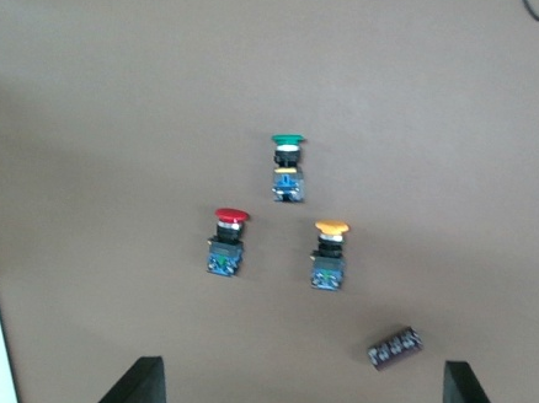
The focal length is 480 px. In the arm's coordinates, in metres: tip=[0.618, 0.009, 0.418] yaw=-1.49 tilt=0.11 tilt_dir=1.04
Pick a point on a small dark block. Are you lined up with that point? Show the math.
Small dark block: at (396, 347)
Where the gripper would land: (359, 229)
Offset right in the picture ≈ 0.044 m
Offset up in the picture ≈ -0.140 m
Picture right, in the arm's axes = (cos(yaw), sin(yaw)) = (cos(-1.49), sin(-1.49)) = (0.081, -0.997)
Picture up, in the arm's axes = (-sin(yaw), cos(yaw)) = (0.997, 0.081)
Move = offset right × picture right + offset up × picture up = 0.044 × (0.081, -0.997) + (-0.140) × (0.997, 0.081) = (-0.136, -0.055) m
Target = tip + move = (0.618, 0.009) + (-0.136, -0.055) = (0.482, -0.046) m
Distance to move = √((-0.136)² + (-0.055)²) = 0.147 m
Lined up (within 0.02 m)? 0.147 ≥ 0.02, so no
